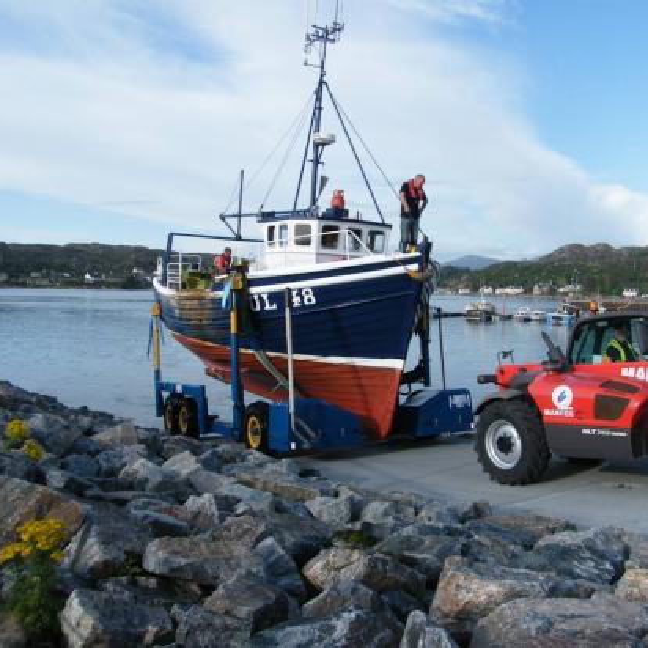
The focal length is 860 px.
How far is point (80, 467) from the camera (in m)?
8.664
